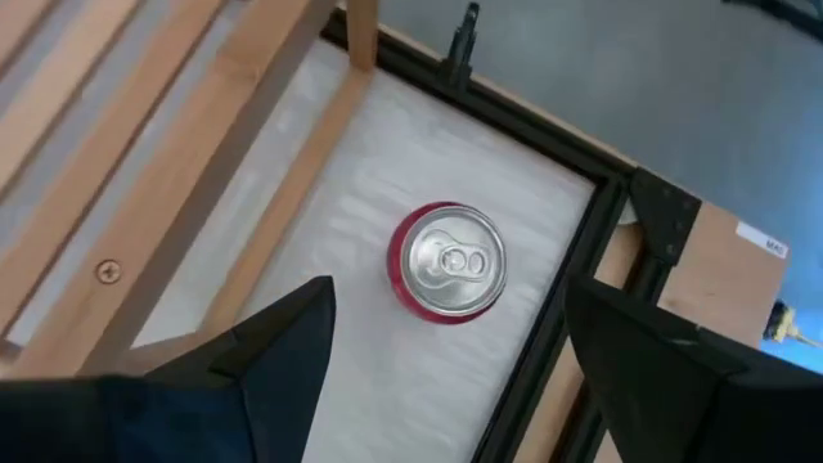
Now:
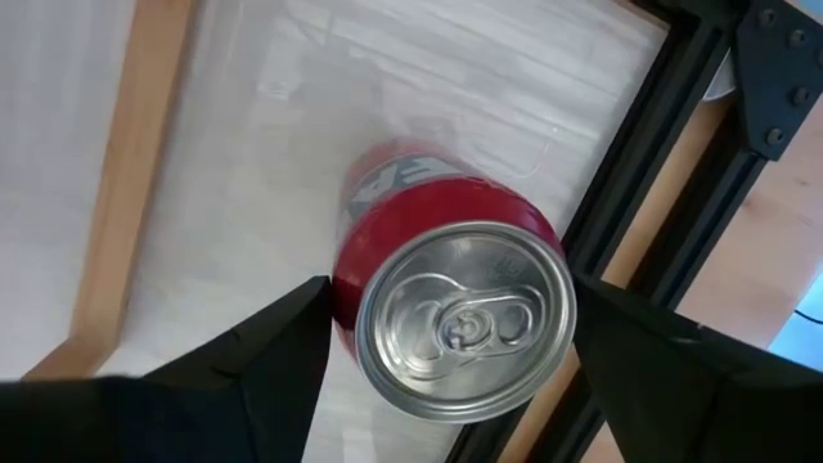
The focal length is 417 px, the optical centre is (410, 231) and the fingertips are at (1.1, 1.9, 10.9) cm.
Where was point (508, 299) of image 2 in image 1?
[475, 249]
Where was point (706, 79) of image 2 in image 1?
[618, 212]
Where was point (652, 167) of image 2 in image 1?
[593, 261]
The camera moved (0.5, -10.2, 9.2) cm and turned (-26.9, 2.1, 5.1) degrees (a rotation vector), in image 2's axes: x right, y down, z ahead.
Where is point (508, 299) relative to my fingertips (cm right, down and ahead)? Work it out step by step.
Same point in image 1: (475, 249)
Lens distortion: small
Corrected for the turn = (475, 249) rotated by (26.9, -2.1, -5.1) degrees = (457, 36)
Shift in y = 36 - 299 = -263 px
Pixels from centre = 36 - 231 = -195 px
Depth = (focal length · move down - pixels from centre · move ahead) / shift = (417 · (-10.2) - (-195) · 9.2) / (-263) = (-4253.4 - (-1794)) / (-263) = -2459.4 / (-263) = 9.4 cm
Right of the camera = (x - centre x) · depth / focal length = (508 - 410) · 9.4 / 417 = 2.2 cm
Down from the camera = (y - centre y) · depth / focal length = (299 - 231) · 9.4 / 417 = 1.5 cm
Offset = (right, down, depth) - fingertips = (2.2, 1.5, 9.4) - (1.1, 1.9, 10.9) = (1.1, -0.4, -1.5) cm
Between the fingers? yes
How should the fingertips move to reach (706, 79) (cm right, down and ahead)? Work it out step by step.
Same point in image 1: (618, 212)
Lens distortion: small
Corrected for the turn = (618, 212) rotated by (26.9, -2.1, -5.1) degrees = (618, -24)
Shift in y = -24 - 79 = -103 px
Pixels from centre = -24 - 231 = -255 px
Depth = (focal length · move down - pixels from centre · move ahead) / shift = (417 · (-10.2) - (-255) · 9.2) / (-103) = (-4253.4 - (-2346)) / (-103) = -1907.4 / (-103) = 18.5 cm
Right of the camera ≈ 13.3 cm
Down from the camera ≈ -6.8 cm
Offset = (right, down, depth) - fingertips = (13.3, -6.8, 18.5) - (1.1, 1.9, 10.9) = (12.2, -8.7, 7.6) cm
Between the fingers? no
